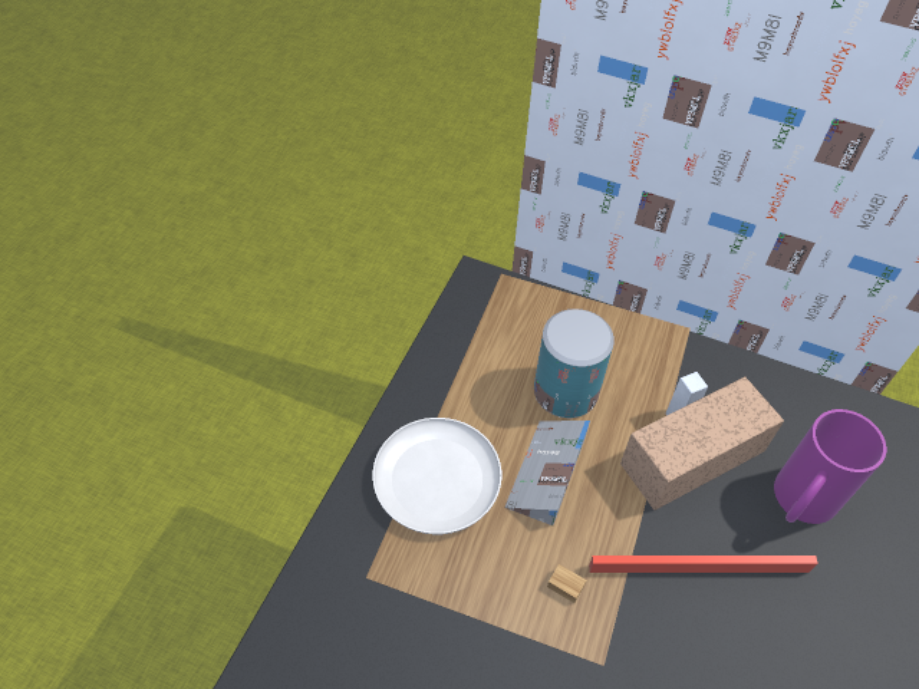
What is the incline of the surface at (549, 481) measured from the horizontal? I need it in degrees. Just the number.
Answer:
35
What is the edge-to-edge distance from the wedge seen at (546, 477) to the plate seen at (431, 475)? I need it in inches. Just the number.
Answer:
0.6
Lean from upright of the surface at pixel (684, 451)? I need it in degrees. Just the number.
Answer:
90
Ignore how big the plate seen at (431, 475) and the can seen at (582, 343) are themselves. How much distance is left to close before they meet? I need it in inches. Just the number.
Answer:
3.1
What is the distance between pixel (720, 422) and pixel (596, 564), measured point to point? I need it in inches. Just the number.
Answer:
7.7
